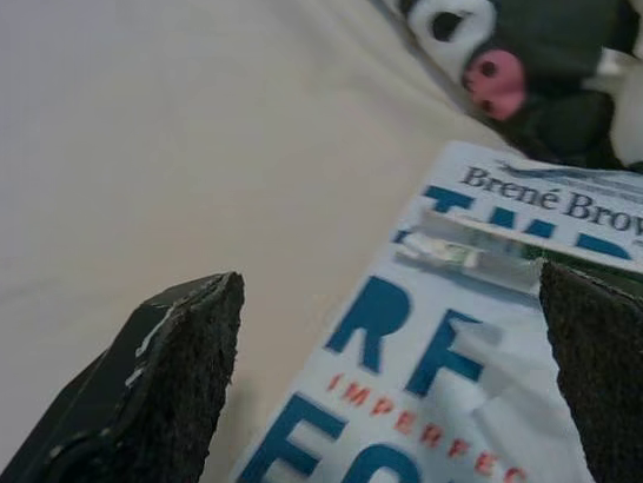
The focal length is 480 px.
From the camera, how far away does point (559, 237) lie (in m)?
0.199

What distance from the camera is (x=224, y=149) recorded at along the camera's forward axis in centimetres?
27.8

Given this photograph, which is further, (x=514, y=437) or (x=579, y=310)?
(x=514, y=437)

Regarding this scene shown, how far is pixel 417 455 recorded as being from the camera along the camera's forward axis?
162mm

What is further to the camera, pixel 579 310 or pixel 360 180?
pixel 360 180

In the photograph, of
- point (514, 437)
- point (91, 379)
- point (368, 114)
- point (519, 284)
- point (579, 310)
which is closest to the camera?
point (91, 379)

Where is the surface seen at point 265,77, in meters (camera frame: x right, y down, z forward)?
(-0.036, -0.107, 0.314)

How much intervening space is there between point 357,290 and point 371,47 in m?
0.183

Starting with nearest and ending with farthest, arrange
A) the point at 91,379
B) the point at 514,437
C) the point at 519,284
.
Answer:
the point at 91,379, the point at 514,437, the point at 519,284

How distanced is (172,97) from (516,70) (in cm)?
20.9

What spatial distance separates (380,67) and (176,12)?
181 mm

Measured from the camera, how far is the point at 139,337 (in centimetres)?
7.3

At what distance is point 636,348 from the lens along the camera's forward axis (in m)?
0.068

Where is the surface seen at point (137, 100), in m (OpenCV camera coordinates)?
(-0.119, -0.091, 0.315)

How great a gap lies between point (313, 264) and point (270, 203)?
0.046 metres

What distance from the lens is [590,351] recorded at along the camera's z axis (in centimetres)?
8.2

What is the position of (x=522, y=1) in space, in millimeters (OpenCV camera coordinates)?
(108, -129, 250)

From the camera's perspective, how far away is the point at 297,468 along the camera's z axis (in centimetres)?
16.8

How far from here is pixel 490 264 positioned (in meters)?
0.195

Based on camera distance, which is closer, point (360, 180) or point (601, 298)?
point (601, 298)

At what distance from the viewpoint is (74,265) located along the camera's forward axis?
0.243 metres

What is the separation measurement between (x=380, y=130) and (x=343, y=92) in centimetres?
4.2

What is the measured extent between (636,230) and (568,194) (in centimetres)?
3.2
